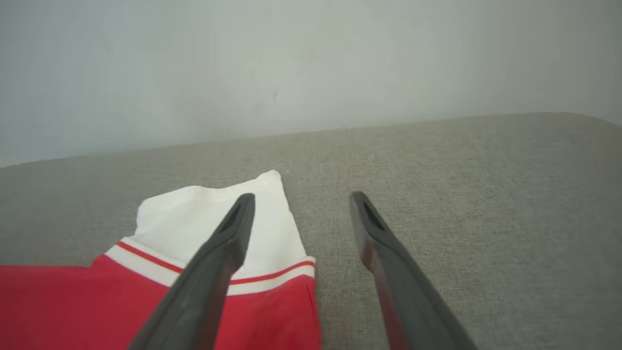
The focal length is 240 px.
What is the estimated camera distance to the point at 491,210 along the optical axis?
163 mm

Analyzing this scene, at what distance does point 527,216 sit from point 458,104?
272 millimetres

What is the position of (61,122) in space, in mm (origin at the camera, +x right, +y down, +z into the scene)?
(-500, -144, 454)

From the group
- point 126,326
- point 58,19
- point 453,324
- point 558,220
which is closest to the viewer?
point 453,324

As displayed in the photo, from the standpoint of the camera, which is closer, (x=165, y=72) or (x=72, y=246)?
(x=72, y=246)

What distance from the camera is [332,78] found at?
1.185 ft

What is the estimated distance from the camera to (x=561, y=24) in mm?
282

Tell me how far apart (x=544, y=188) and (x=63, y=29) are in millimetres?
646

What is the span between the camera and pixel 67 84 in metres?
0.404

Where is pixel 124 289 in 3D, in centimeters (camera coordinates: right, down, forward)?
(-11.7, 6.0, 14.6)

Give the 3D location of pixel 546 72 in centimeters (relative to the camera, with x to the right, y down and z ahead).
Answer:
(33.3, -17.3, 31.9)

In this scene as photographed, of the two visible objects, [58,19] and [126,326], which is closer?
[126,326]

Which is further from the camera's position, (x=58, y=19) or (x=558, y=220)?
(x=58, y=19)

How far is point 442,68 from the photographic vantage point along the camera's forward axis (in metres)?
0.336

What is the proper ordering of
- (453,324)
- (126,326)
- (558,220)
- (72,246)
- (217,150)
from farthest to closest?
(217,150) > (72,246) > (558,220) > (126,326) > (453,324)

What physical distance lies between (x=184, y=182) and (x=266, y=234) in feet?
0.389

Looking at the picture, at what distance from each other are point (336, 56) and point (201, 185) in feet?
0.864

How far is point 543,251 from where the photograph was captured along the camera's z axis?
0.137 meters

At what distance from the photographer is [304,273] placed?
0.135 m

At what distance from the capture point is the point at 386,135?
0.258 metres

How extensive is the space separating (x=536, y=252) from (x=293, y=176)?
0.586ft

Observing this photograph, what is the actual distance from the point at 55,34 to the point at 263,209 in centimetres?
48.9

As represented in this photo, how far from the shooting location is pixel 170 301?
60 mm
